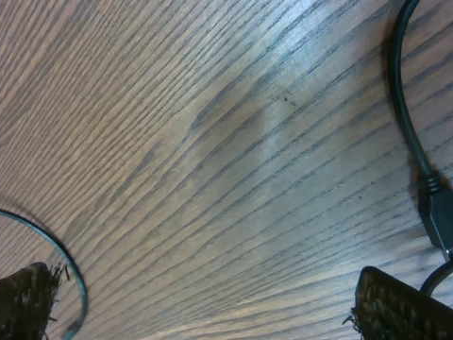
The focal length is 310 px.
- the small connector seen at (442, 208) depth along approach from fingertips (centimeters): 4.2
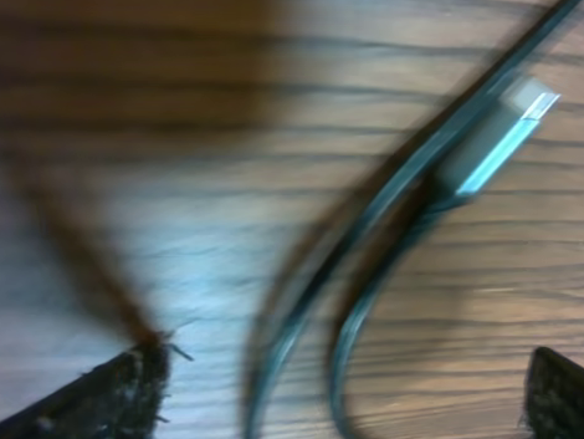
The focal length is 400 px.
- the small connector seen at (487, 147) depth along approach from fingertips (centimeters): 1.5
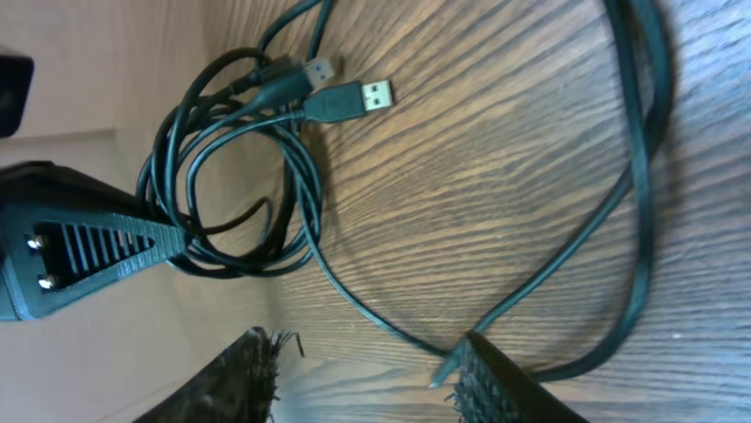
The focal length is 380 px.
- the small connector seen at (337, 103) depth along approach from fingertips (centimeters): 12.0
